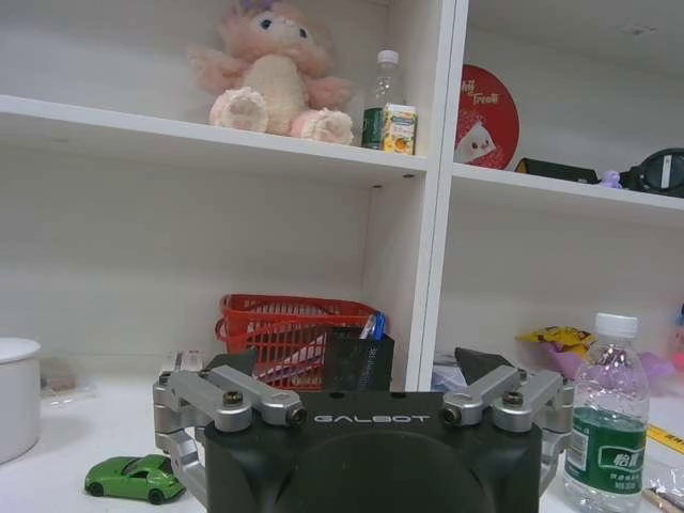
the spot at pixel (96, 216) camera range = 0.683 m
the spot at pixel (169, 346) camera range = 0.722 m
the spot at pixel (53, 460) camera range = 0.379 m
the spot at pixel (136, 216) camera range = 0.697 m
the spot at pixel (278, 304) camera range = 0.754 m
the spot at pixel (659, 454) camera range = 0.506 m
